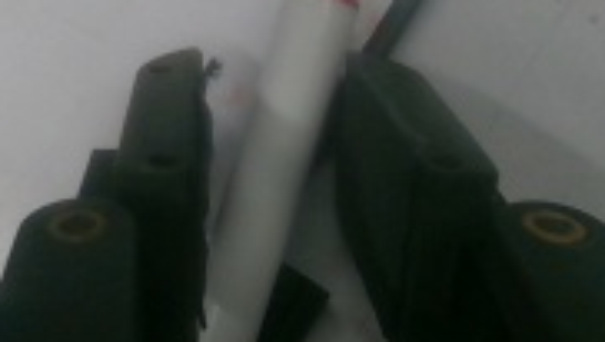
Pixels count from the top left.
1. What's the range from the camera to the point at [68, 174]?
114 millimeters
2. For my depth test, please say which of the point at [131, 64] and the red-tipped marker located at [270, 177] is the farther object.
The point at [131, 64]
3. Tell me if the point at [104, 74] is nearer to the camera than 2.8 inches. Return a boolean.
False
